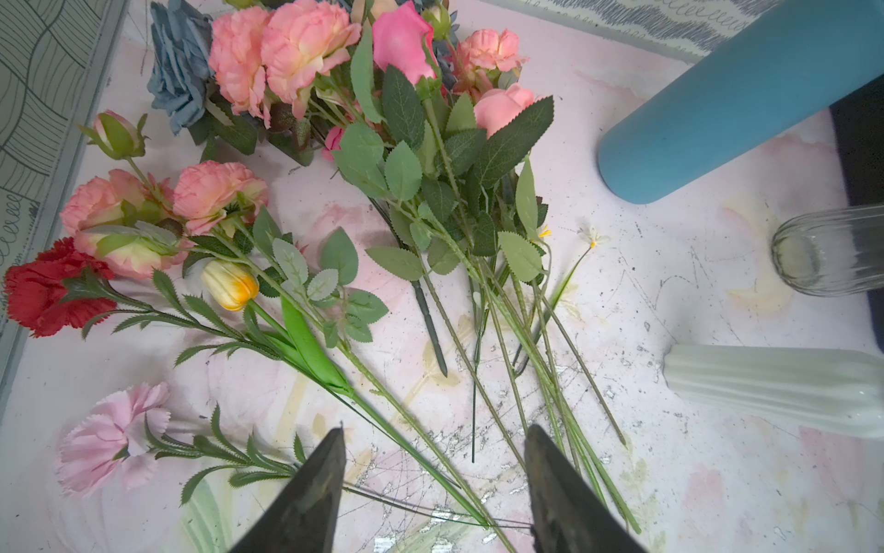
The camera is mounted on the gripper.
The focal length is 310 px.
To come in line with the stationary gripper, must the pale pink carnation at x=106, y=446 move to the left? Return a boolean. false
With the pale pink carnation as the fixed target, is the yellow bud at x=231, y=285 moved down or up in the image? down
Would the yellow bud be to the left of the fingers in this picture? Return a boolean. true
